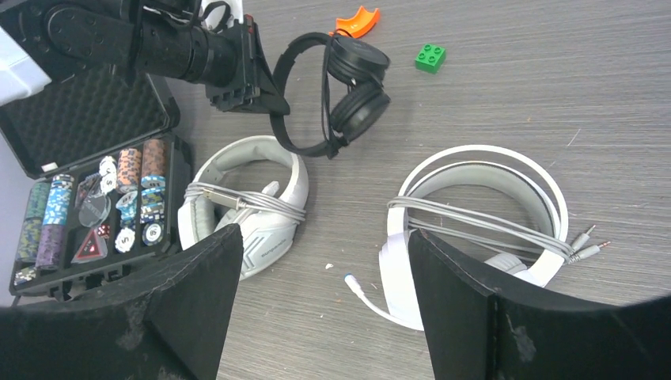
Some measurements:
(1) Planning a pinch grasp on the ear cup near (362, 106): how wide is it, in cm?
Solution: about 4.3 centimetres
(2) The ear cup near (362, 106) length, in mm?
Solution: about 67 millimetres
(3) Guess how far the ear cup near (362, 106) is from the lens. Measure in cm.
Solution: about 37.2 centimetres
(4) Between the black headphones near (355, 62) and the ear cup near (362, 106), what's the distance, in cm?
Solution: about 4.5 centimetres
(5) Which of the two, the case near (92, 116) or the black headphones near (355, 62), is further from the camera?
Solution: the case
